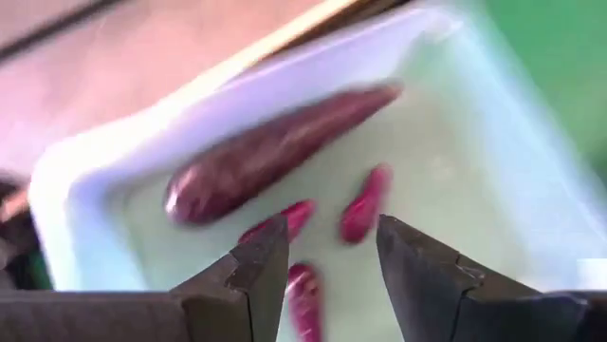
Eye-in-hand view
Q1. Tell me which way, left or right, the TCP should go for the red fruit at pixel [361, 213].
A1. right

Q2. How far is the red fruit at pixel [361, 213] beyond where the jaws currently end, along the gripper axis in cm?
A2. 8.6

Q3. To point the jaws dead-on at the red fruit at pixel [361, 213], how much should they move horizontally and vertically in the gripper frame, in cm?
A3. 2.6 to the right, 3.8 down

